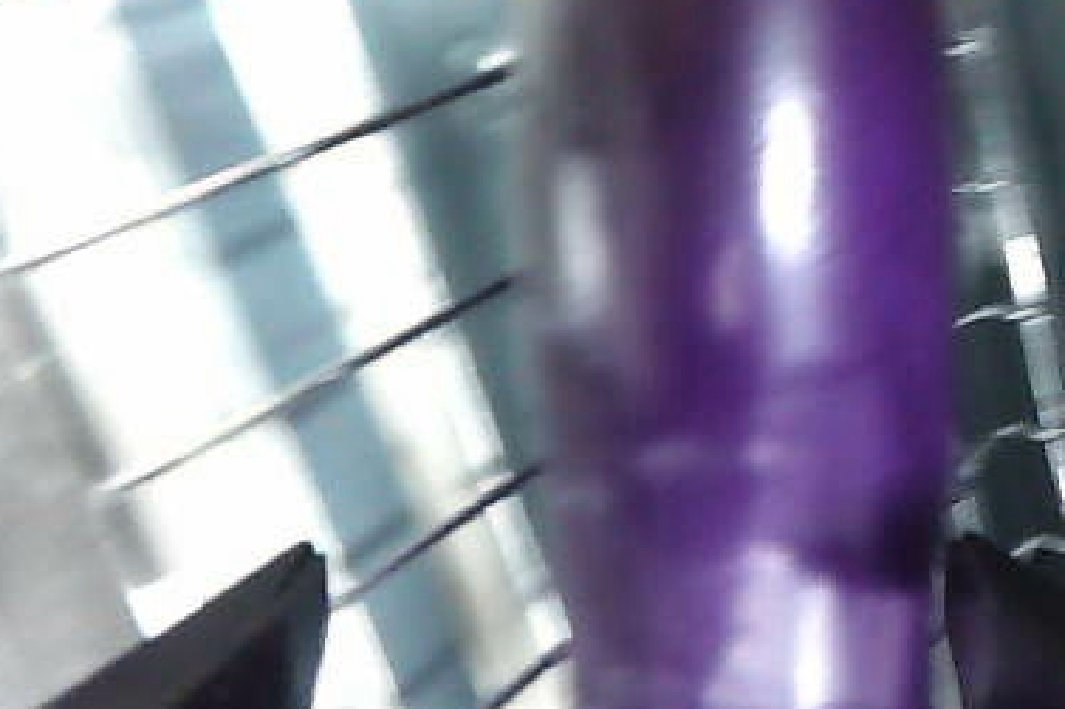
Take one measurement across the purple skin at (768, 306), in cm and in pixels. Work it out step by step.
Actual span ≈ 3.9 cm
Edge pixels: (535, 306), (950, 306)
Span in the image = 950 - 535 = 415 px
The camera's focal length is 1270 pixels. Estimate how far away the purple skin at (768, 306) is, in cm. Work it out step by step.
Distance from the camera = focal length * actual span / span in the image = 1270 * 3.9 / 415 = 11.9 cm
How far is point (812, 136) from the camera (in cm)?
10.4
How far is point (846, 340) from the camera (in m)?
0.108
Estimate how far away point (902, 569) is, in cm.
11.5
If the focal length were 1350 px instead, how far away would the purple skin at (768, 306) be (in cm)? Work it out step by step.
Distance from the camera = focal length * actual span / span in the image = 1350 * 3.9 / 415 = 12.7 cm
